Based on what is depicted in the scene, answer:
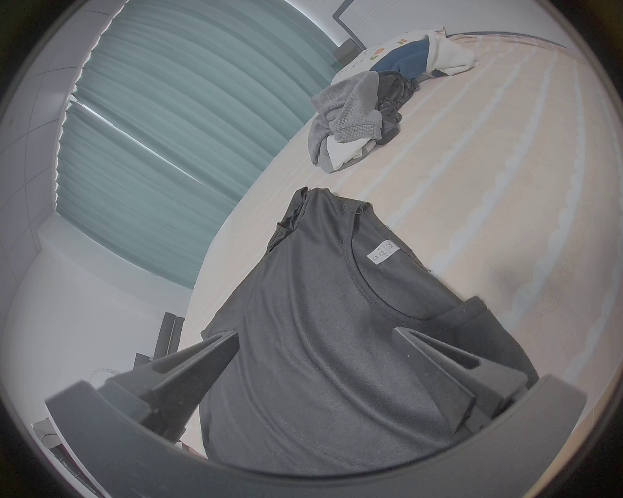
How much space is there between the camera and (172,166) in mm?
1168

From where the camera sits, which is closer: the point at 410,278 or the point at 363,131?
the point at 410,278

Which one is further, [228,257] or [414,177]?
[228,257]

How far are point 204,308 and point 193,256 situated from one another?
163.7 cm

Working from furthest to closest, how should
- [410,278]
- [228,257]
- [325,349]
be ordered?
[228,257] > [325,349] > [410,278]

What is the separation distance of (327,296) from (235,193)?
5.356 ft

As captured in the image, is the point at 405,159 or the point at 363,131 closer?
the point at 405,159

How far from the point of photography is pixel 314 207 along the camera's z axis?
30.5 cm

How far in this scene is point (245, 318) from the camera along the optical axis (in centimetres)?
31.5

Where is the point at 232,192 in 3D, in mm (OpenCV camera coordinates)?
(-760, -555, 1503)

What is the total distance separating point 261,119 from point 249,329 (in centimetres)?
152.5

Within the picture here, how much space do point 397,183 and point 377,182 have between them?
0.118 ft

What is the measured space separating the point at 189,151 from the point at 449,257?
1.791 m

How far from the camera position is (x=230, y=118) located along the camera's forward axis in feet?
3.537

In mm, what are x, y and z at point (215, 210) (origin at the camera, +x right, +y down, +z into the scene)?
(-983, -401, 1572)

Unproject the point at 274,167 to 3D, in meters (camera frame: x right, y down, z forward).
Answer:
(-0.207, -0.464, 0.888)

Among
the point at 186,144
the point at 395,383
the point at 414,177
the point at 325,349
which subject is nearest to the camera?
the point at 395,383

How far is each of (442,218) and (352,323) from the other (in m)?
0.143

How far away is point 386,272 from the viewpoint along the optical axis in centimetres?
16.0

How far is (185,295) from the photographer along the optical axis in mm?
2104

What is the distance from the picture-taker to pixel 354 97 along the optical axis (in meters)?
0.235

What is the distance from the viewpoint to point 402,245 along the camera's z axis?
163 mm

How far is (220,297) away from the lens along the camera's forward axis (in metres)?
0.508
